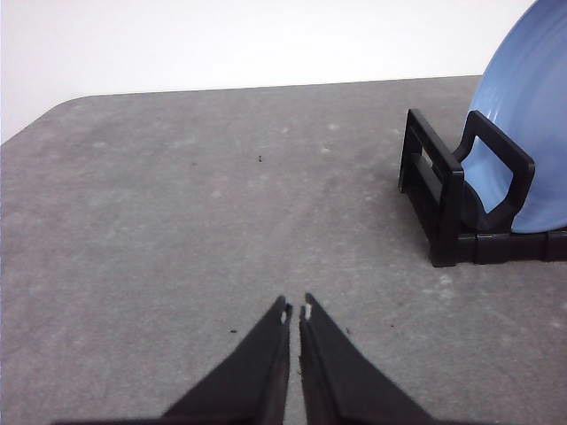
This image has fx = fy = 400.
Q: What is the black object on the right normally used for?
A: Holding dishes upright
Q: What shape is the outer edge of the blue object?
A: Curved, like part of a circle
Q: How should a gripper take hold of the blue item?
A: Gently, by its rim
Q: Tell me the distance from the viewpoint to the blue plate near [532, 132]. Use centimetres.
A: Roughly 33.9cm
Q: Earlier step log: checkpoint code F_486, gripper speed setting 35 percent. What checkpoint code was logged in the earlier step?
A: F_486
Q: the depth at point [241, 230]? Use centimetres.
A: Roughly 35.0cm
